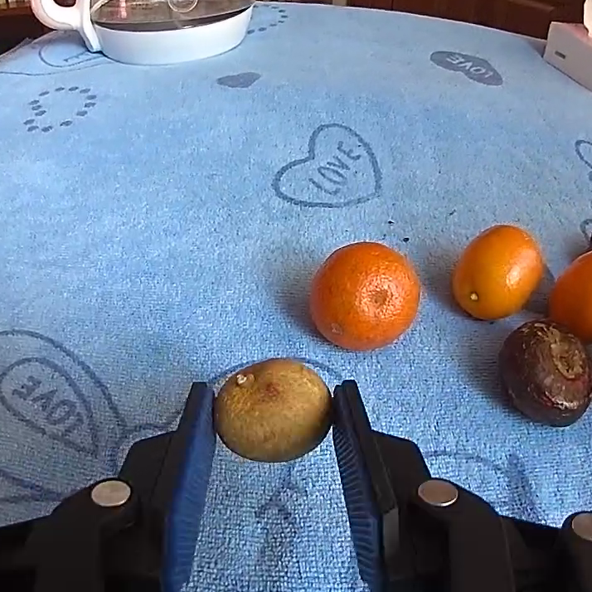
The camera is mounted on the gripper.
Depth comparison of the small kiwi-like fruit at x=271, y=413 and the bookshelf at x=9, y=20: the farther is the bookshelf.
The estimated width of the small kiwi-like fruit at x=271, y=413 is 3 cm.
